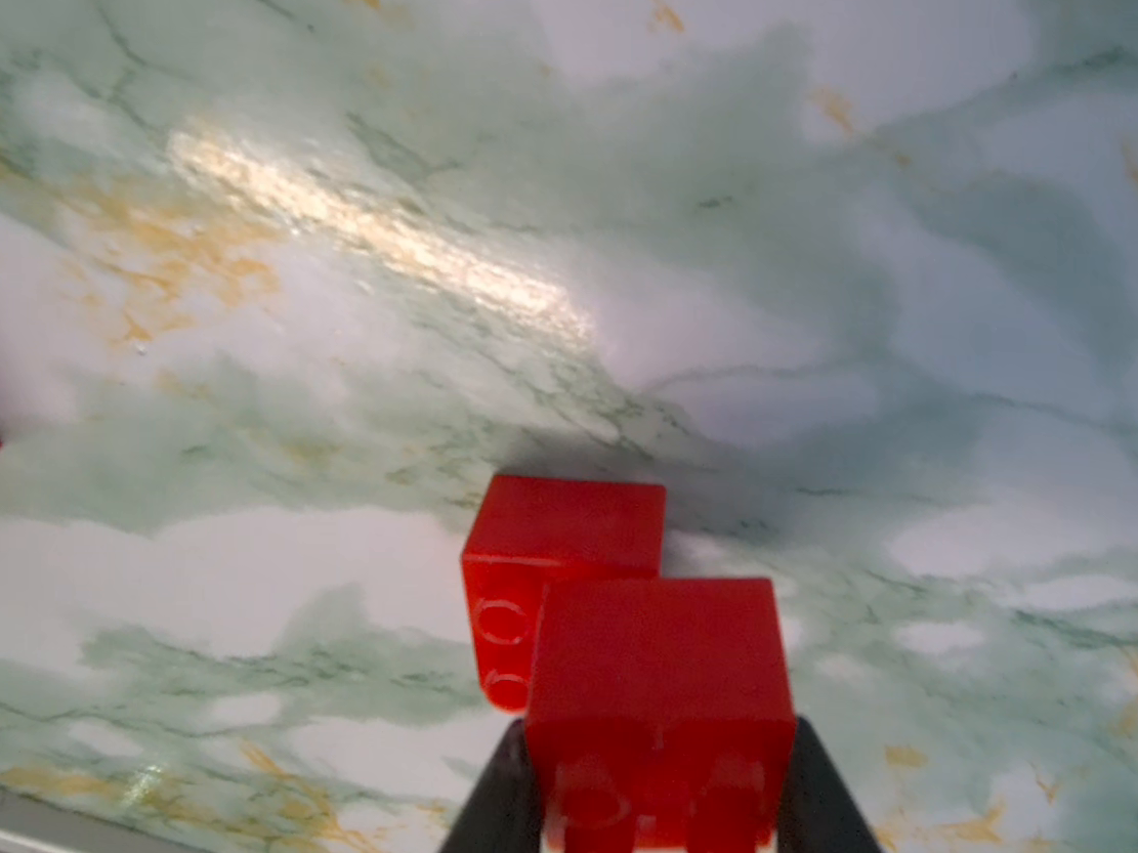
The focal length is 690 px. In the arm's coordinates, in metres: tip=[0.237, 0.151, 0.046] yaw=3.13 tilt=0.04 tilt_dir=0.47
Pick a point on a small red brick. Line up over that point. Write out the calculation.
Small red brick: pixel (662, 690)
Spot straight below the gripper: (640, 759)
Gap right in the picture ≈ 0.003 m
Gap up in the picture ≈ 0.018 m
Picture right, in the arm's axes = (cos(yaw), sin(yaw)) = (cos(3.13), sin(3.13)) = (-1.000, 0.012)
Picture up, in the arm's axes = (-sin(yaw), cos(yaw)) = (-0.012, -1.000)
Move = gap right · picture right + gap up · picture up = 0.003 · (-1.000, 0.012) + 0.018 · (-0.012, -1.000) = (-0.003, -0.018) m
Goal = tip + move = (0.237, 0.151) + (-0.003, -0.018) = (0.234, 0.133) m
Length of the move = √((-0.003)² + (-0.018)²) = 0.018 m
Lined up before the move (within 0.02 m)? 0.018 < 0.02, so yes
